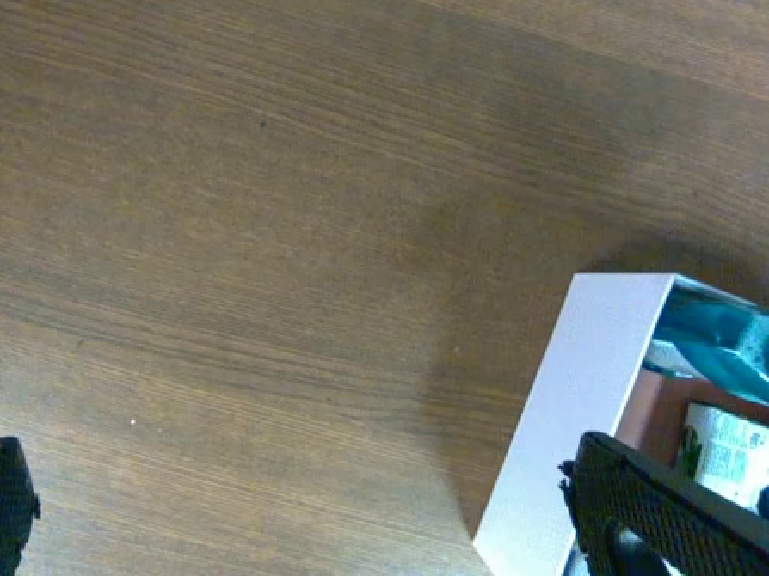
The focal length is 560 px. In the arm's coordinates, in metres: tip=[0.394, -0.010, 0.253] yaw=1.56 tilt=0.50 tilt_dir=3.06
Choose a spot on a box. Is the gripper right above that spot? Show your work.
Box: pixel (582, 396)
Where the gripper would land: (286, 337)
Offset right in the picture ≈ 0.161 m
Offset up in the picture ≈ -0.025 m
Picture right, in the arm's axes = (cos(yaw), sin(yaw)) = (cos(1.56), sin(1.56)) = (0.011, 1.000)
Picture up, in the arm's axes = (-sin(yaw), cos(yaw)) = (-1.000, 0.011)
Move = offset right * picture right + offset up * picture up = 0.161 * (0.011, 1.000) + (-0.025) * (-1.000, 0.011) = (0.027, 0.161) m
New position = tip + move = (0.394, -0.010) + (0.027, 0.161) = (0.421, 0.151) m
Length of the move = sqrt(0.027^2 + 0.161^2) = 0.163 m
Lined up (within 0.02 m)? 0.163 >= 0.02, so no
